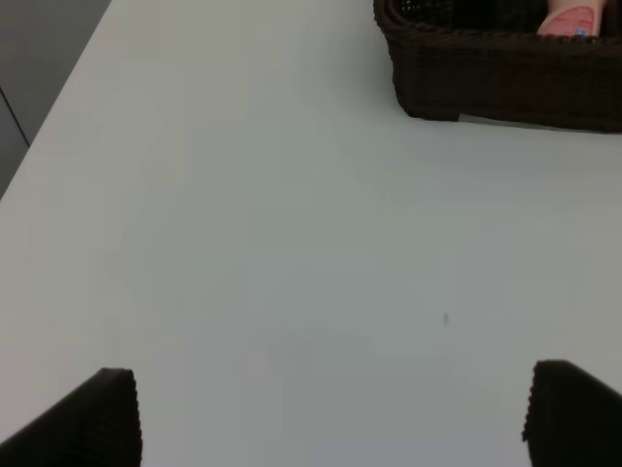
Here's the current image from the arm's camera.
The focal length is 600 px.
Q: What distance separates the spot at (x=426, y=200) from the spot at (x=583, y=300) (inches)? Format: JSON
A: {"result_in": 5.4}
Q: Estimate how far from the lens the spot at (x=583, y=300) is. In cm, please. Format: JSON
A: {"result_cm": 42.7}
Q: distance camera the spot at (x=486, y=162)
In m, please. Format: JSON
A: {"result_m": 0.504}
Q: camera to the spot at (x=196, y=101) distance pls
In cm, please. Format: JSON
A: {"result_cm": 54.6}
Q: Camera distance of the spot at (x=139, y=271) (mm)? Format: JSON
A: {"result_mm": 440}
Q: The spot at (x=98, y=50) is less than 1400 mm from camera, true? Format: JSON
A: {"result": true}
